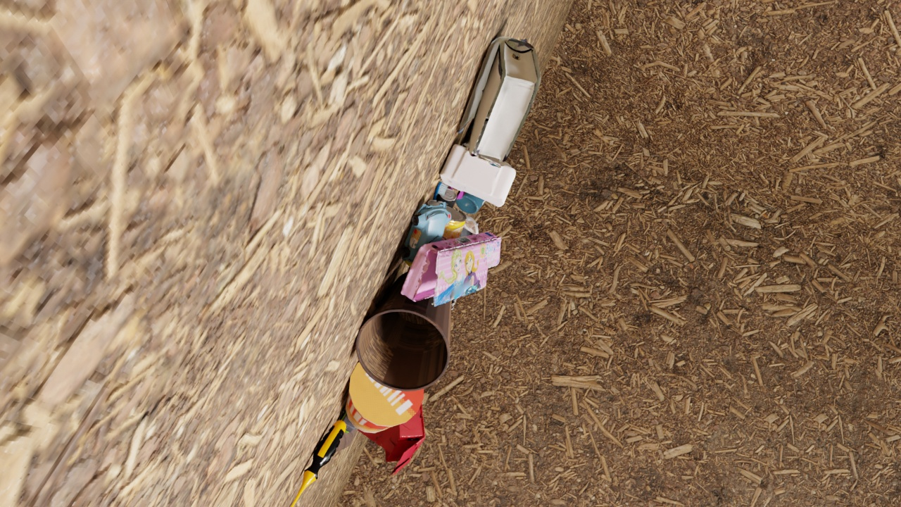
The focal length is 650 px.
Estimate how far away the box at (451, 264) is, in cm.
96.4
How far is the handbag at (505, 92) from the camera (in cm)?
93.1
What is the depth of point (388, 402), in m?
1.044
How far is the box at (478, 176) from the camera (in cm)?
99.3
